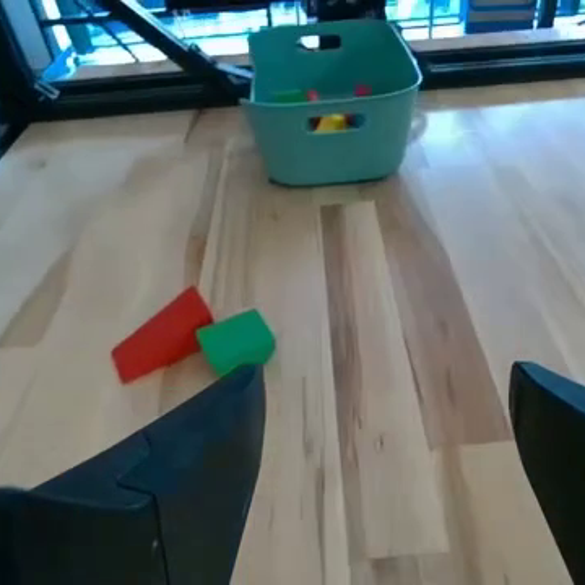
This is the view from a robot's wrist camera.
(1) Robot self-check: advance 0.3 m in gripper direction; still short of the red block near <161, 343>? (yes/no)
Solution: No
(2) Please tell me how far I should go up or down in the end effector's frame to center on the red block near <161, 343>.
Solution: Down by 0.081 m
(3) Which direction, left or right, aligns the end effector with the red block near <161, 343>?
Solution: left
